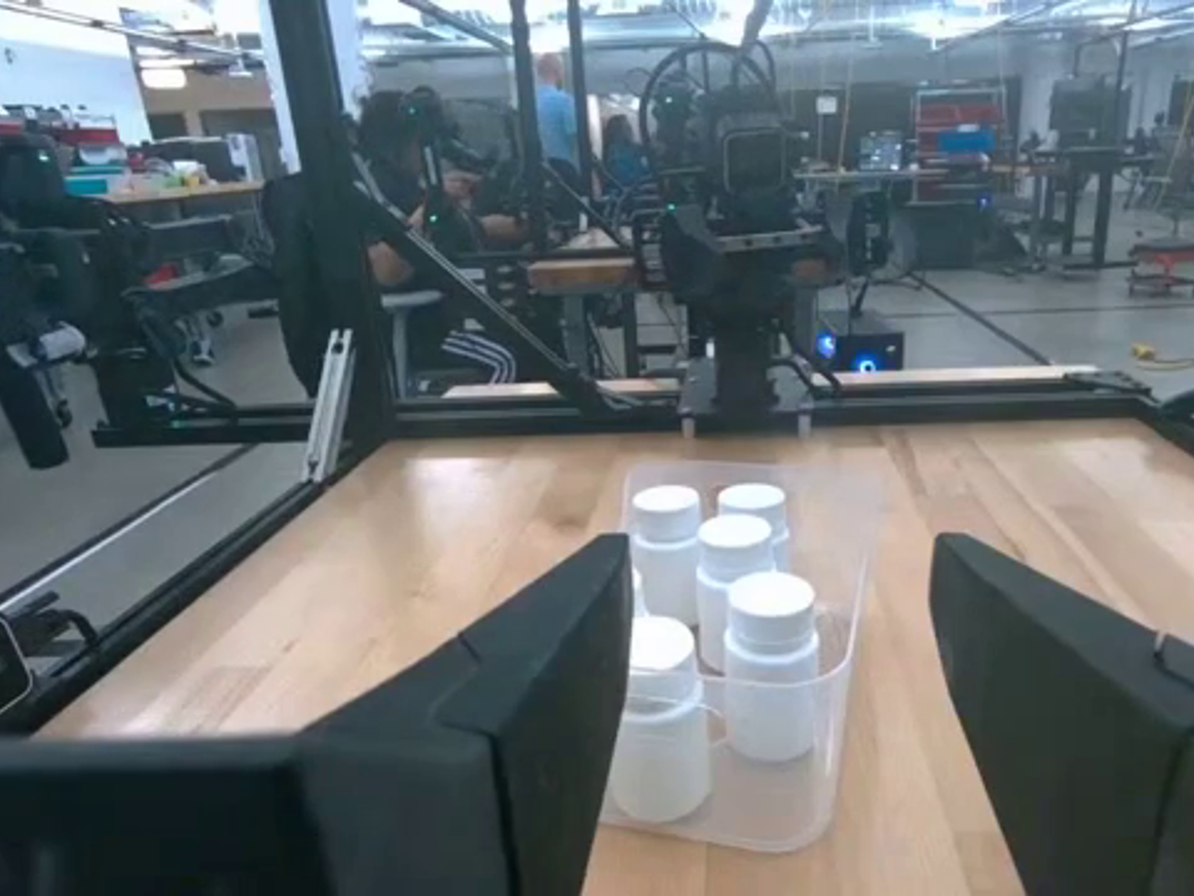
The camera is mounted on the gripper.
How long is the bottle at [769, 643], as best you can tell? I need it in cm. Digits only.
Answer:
7.4
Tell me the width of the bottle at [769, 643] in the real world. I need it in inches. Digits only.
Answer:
1.4
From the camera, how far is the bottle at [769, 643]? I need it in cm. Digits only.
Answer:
32.0
